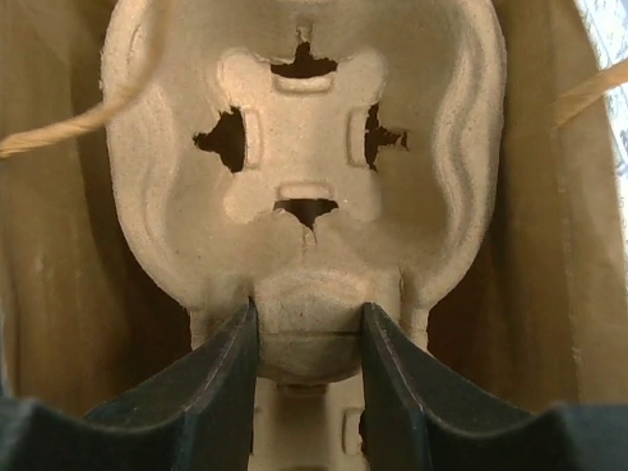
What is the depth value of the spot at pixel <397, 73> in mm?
Approximately 154 millimetres.
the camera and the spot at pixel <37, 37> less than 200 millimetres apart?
Yes.
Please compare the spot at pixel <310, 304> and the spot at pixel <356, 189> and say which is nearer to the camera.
The spot at pixel <310, 304>.
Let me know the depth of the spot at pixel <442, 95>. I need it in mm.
Approximately 137 millimetres.
